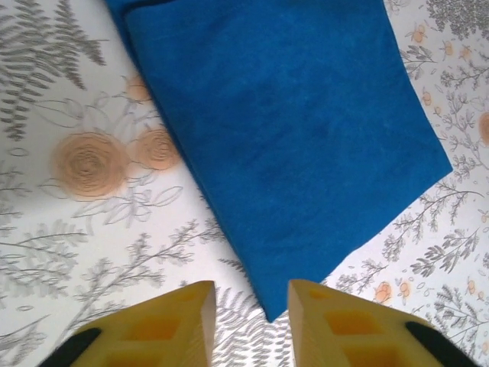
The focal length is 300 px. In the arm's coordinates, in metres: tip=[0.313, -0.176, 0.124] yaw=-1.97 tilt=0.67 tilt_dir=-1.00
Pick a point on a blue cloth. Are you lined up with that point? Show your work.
Blue cloth: pixel (291, 110)
Going straight down, the gripper lands at: (183, 251)
Offset right in the picture ≈ 0.079 m
Offset up in the picture ≈ 0.100 m
Picture right, in the arm's axes = (cos(yaw), sin(yaw)) = (cos(-1.97), sin(-1.97)) = (-0.389, -0.921)
Picture up, in the arm's axes = (-sin(yaw), cos(yaw)) = (0.921, -0.389)
Move = offset right × picture right + offset up × picture up = 0.079 × (-0.389, -0.921) + 0.100 × (0.921, -0.389) = (0.061, -0.112) m
New position = tip + move = (0.313, -0.176) + (0.061, -0.112) = (0.374, -0.288) m
Length of the move = √(0.061² + (-0.112)²) = 0.128 m
Lined up (within 0.02 m)? 0.128 ≥ 0.02, so no
